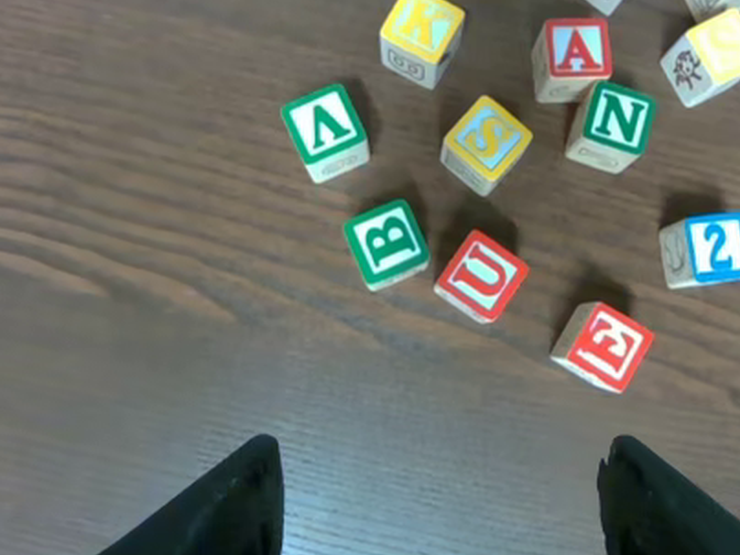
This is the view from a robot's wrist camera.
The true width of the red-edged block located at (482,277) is three centimetres.
